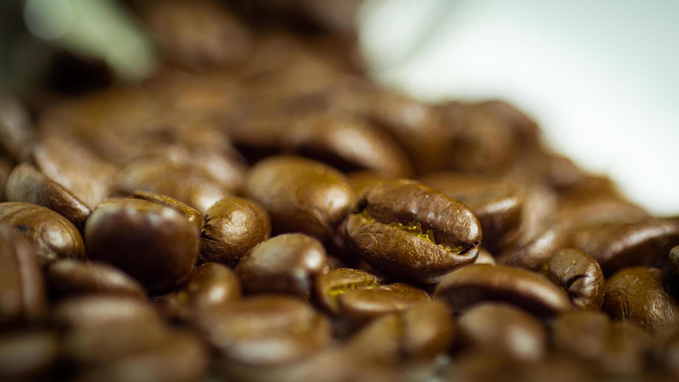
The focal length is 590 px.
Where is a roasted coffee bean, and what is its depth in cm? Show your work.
Position in the image: (412, 231)
Endpoints: (347, 218), (477, 245)
Apparent size = √((477 − 347)² + (245 − 218)²) = 133 px
Real size ≈ 1.1 cm
Distance = focal length × real size ÷ apparent size = 590 × 1.1 ÷ 133 = 4.9 cm
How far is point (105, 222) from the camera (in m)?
0.041
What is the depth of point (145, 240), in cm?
4.1
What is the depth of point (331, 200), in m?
0.053
